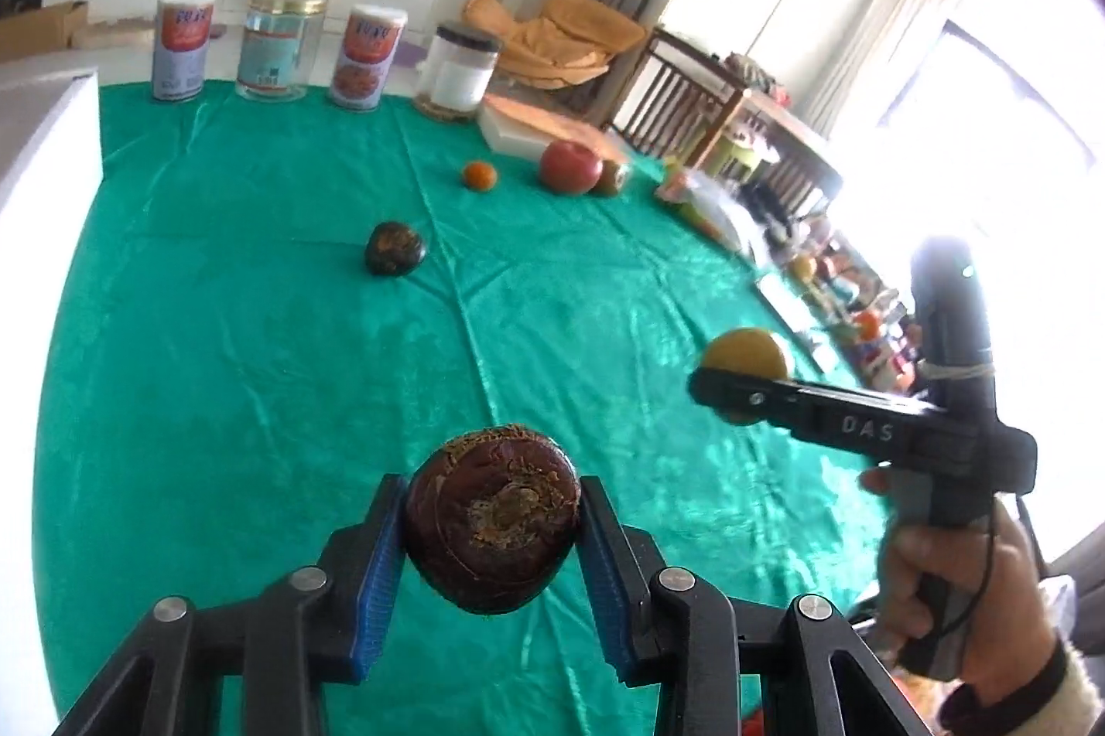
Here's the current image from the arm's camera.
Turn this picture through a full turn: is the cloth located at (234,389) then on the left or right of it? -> left
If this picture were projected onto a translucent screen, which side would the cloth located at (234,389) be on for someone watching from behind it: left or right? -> right
